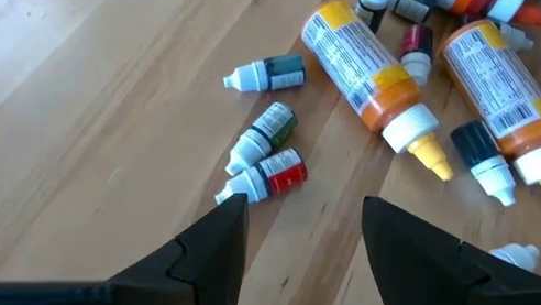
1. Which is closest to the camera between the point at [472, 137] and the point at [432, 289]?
point at [432, 289]
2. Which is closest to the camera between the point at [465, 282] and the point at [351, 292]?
point at [465, 282]
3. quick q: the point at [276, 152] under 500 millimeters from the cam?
Yes
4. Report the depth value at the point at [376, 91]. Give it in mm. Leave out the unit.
190
